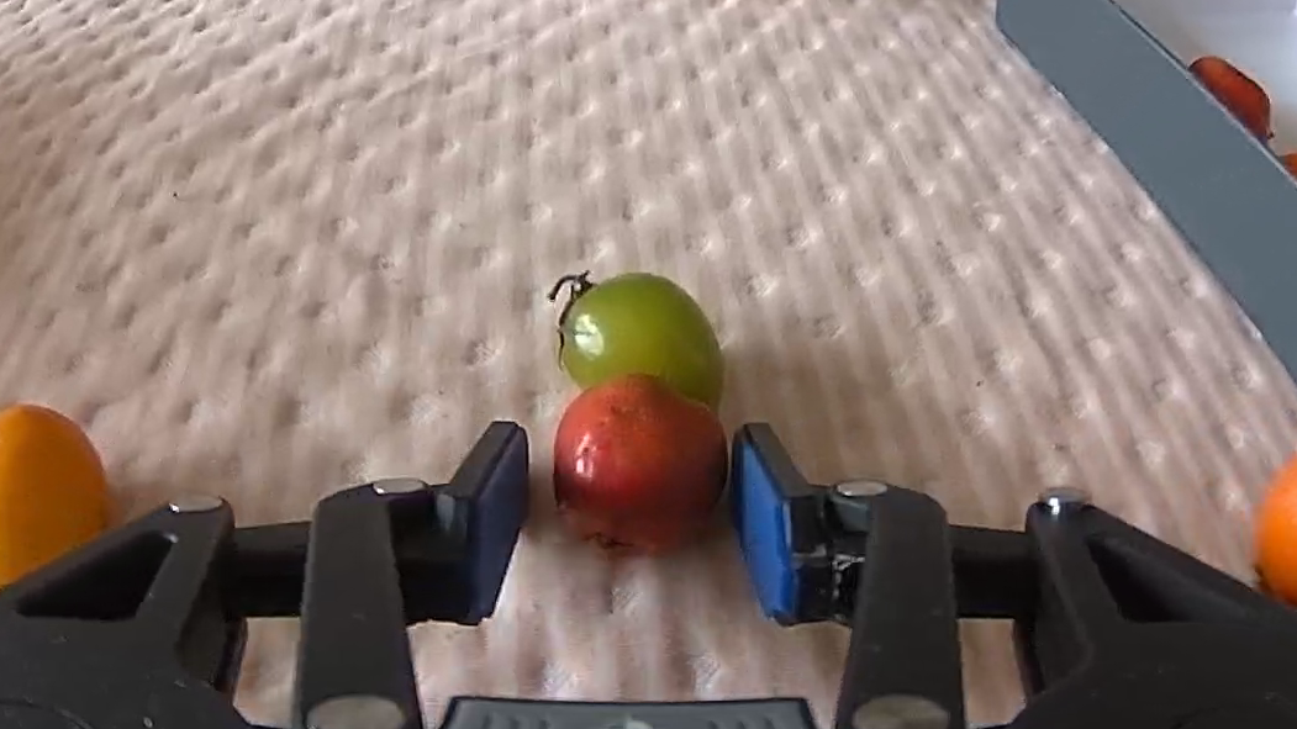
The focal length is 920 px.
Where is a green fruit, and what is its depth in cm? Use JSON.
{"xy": [642, 336], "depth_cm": 16.8}
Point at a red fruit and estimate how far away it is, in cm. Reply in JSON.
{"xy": [639, 479], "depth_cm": 14.5}
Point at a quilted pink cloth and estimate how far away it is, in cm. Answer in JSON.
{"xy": [323, 99], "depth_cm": 27.1}
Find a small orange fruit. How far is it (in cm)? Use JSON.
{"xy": [27, 491], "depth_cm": 13.6}
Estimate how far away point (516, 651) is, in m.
0.144
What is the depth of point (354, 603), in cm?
7.5
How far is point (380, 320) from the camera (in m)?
0.202
